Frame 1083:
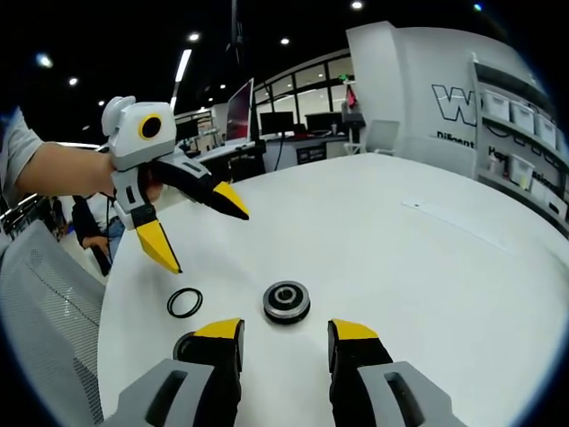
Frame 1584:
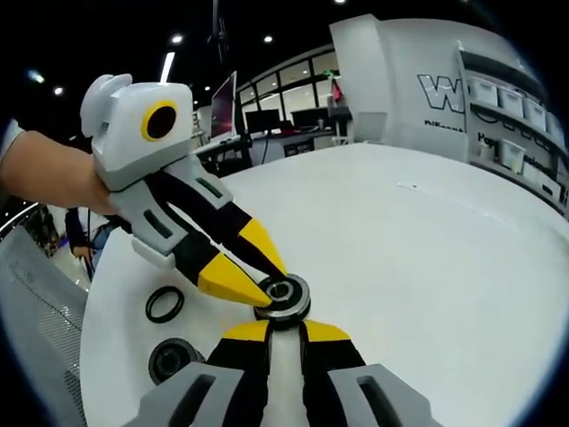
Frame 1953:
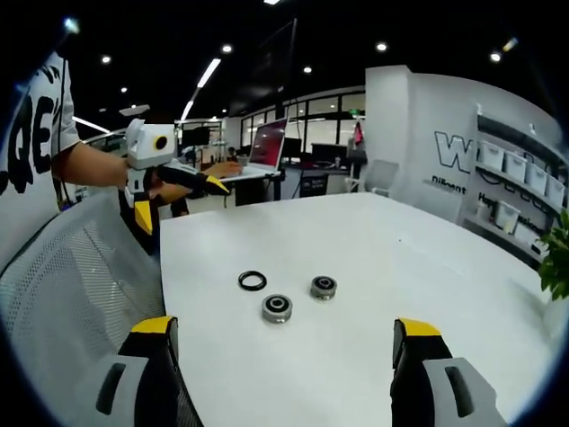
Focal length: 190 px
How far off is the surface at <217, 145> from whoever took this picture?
The camera is 418.1 cm from the surface at <217, 145>.
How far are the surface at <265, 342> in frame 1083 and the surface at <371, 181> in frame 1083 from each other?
My estimate is 49.0 cm.
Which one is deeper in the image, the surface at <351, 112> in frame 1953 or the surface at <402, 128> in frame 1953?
The surface at <351, 112> in frame 1953 is the farther one.
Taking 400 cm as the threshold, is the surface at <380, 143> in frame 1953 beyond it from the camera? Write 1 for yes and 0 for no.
0
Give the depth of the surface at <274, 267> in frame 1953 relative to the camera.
The camera is 34.6 cm from the surface at <274, 267> in frame 1953.
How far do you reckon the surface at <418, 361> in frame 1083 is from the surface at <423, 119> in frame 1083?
236.5 cm
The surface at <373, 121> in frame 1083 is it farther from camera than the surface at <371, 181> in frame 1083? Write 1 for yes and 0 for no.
1
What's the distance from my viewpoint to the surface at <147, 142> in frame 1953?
Roughly 22.2 cm from the viewpoint.
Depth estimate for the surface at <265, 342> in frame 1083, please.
Close to 13.4 cm.
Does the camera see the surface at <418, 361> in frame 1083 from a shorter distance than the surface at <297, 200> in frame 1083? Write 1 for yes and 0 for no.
1
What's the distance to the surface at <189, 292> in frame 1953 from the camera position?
The depth is 25.7 cm.
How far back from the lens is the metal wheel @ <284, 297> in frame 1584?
I'd estimate 12.2 cm.
